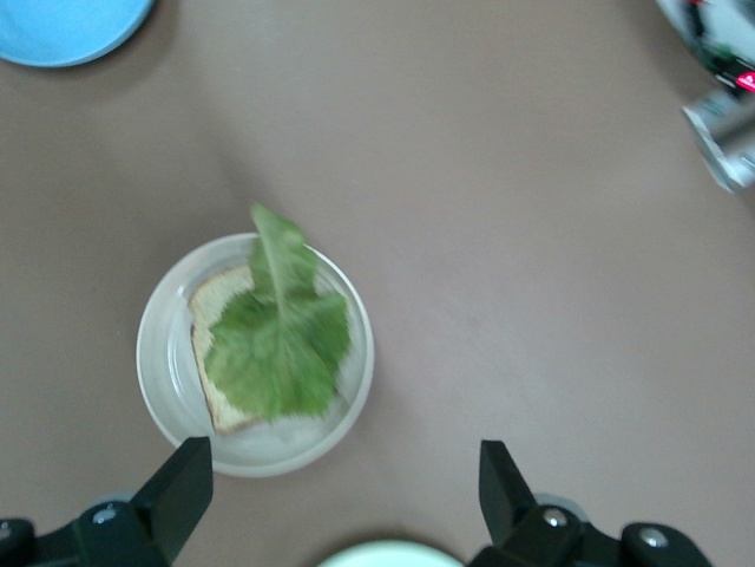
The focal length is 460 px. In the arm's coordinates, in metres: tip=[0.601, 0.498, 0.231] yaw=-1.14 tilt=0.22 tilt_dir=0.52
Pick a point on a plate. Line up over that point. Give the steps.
Plate: at (266, 449)
Spot straight below the gripper: (370, 385)
Gap right in the image ≈ -0.089 m
Gap up in the image ≈ -0.054 m
Image right, in the arm's axes = (cos(yaw), sin(yaw)) = (cos(-1.14), sin(-1.14)) = (0.418, -0.909)
Image up, in the arm's axes = (-sin(yaw), cos(yaw)) = (0.909, 0.418)
Move = gap right × image right + gap up × image up = -0.089 × (0.418, -0.909) + (-0.054) × (0.909, 0.418) = (-0.086, 0.058) m
Goal = tip + move = (0.601, 0.498) + (-0.086, 0.058) = (0.515, 0.556) m
Length of the move = √((-0.086)² + 0.058²) = 0.104 m
Lined up before moving (within 0.02 m)? 0.104 ≥ 0.02, so no
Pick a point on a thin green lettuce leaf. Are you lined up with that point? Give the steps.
Thin green lettuce leaf: at (281, 341)
Spot straight below the gripper: (370, 385)
Gap right in the image ≈ -0.074 m
Gap up in the image ≈ 0.037 m
Image right, in the arm's axes = (cos(yaw), sin(yaw)) = (cos(-1.14), sin(-1.14)) = (0.418, -0.909)
Image up, in the arm's axes = (-sin(yaw), cos(yaw)) = (0.909, 0.418)
Move = gap right × image right + gap up × image up = -0.074 × (0.418, -0.909) + 0.037 × (0.909, 0.418) = (0.003, 0.083) m
Goal = tip + move = (0.601, 0.498) + (0.003, 0.083) = (0.604, 0.581) m
Length of the move = √(0.003² + 0.083²) = 0.083 m
Lined up (within 0.02 m)? 0.083 ≥ 0.02, so no
